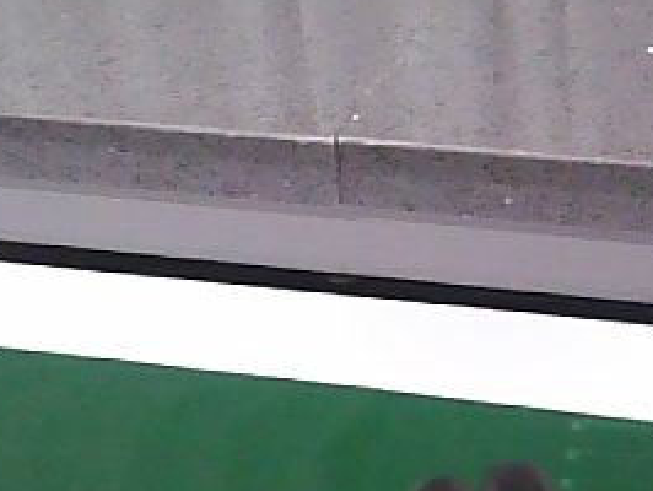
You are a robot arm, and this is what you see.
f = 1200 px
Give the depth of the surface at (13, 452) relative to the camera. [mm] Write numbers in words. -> Four hundred sixty-one millimetres.
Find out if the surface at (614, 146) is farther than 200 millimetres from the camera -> Yes.
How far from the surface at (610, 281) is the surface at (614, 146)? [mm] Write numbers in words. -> Seventy-five millimetres.
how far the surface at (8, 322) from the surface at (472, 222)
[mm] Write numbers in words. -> Two hundred fifty-three millimetres.
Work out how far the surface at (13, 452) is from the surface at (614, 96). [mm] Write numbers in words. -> Three hundred fifty-nine millimetres.
